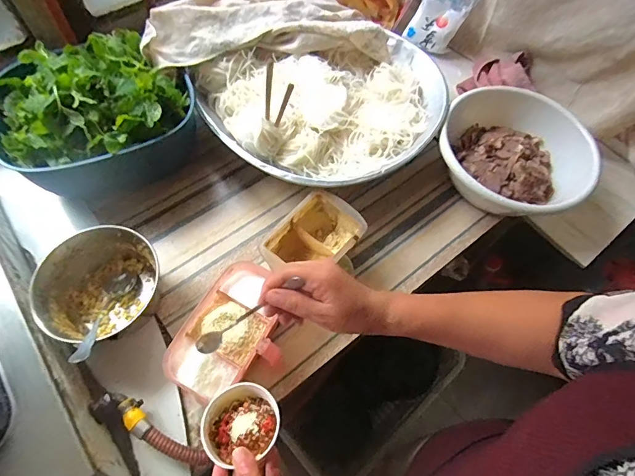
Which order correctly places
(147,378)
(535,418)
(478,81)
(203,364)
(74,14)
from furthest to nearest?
(478,81), (74,14), (147,378), (203,364), (535,418)

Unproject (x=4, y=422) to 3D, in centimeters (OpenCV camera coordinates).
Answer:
(-32.1, 18.9, 40.5)

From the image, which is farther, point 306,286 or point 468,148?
point 468,148

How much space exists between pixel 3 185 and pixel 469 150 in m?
0.812

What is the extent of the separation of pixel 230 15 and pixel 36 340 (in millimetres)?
586

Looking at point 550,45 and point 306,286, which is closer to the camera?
point 306,286

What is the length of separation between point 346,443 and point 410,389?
231 mm

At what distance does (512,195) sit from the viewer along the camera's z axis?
25.94 inches

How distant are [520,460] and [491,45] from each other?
0.815m

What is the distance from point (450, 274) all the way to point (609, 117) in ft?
1.320

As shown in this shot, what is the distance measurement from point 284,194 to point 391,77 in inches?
11.32

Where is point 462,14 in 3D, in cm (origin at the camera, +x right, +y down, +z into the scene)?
(29.2, -45.0, 79.6)

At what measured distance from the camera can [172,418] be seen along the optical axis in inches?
20.37

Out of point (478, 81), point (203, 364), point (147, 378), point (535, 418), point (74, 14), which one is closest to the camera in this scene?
point (535, 418)

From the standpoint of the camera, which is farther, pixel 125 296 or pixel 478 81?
pixel 478 81

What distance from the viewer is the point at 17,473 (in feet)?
1.296

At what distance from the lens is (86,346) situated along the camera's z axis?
461mm

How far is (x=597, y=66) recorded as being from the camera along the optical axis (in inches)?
27.20

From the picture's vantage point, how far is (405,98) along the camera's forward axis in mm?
697

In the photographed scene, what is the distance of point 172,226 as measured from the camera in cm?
64.6

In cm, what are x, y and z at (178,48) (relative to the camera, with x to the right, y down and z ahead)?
(-23.4, -31.9, 66.4)

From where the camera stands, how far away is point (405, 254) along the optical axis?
63.2cm

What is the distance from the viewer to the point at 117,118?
559 millimetres
